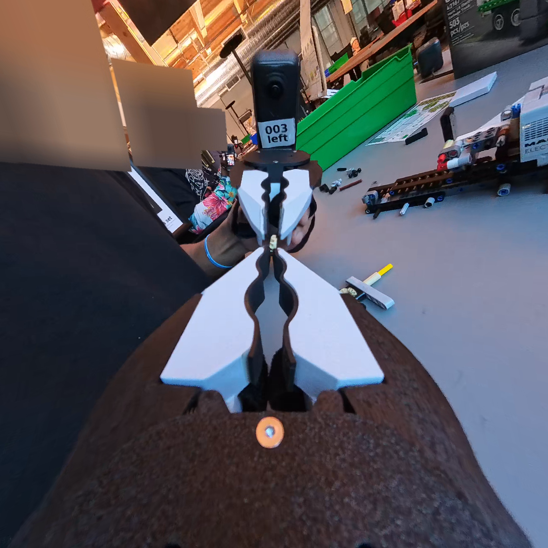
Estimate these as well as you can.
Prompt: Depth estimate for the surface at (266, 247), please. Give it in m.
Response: 0.13 meters

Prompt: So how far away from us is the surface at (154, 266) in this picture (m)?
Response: 0.26 meters

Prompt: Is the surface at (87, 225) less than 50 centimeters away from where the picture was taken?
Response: yes

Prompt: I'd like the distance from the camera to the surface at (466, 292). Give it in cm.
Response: 16 centimeters

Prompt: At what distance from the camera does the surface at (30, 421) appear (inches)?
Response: 5 inches

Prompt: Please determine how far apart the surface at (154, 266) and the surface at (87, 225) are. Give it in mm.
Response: 71 millimeters

